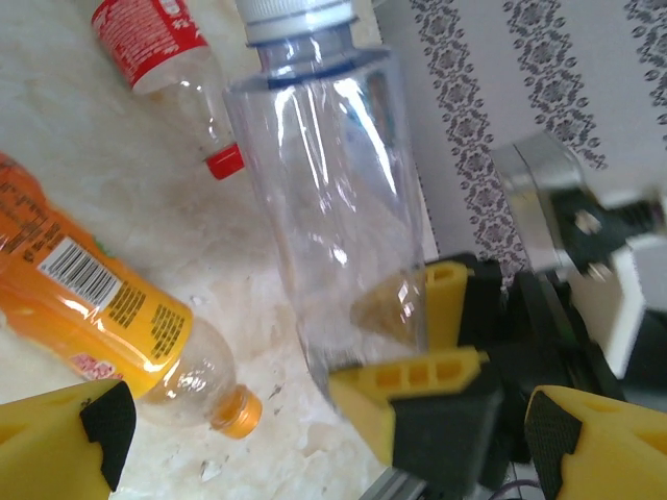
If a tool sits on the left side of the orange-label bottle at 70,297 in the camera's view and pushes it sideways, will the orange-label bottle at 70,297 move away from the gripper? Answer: no
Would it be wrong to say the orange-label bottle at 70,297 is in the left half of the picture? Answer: no
